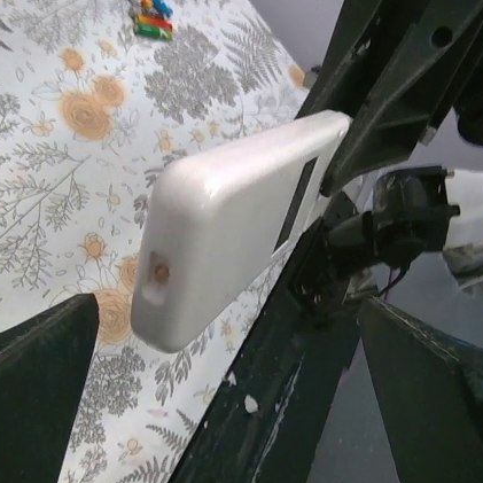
Would you say the small green cylindrical battery is left or right of the gripper? left
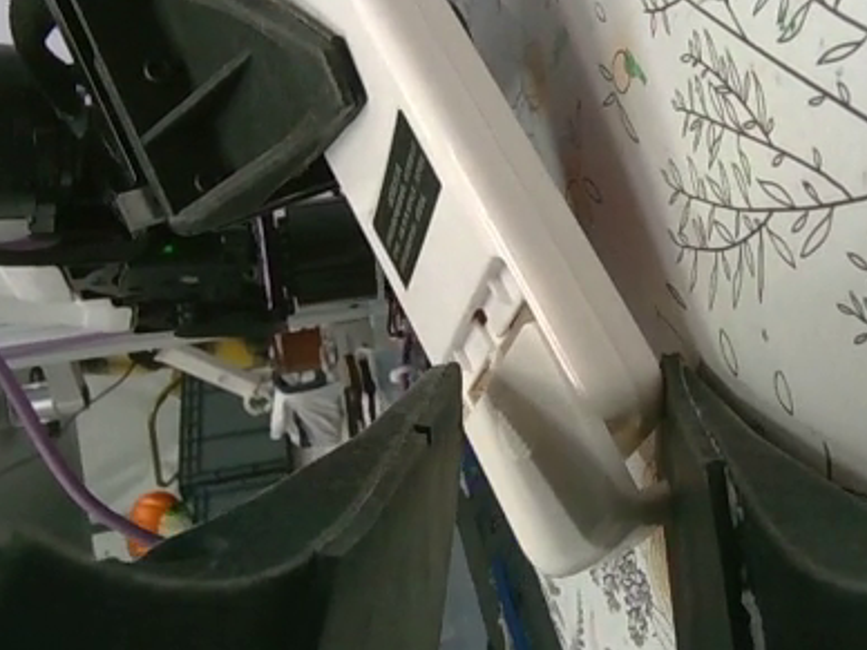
Would you say the black label at column 412, row 182 is left or right of the gripper? left
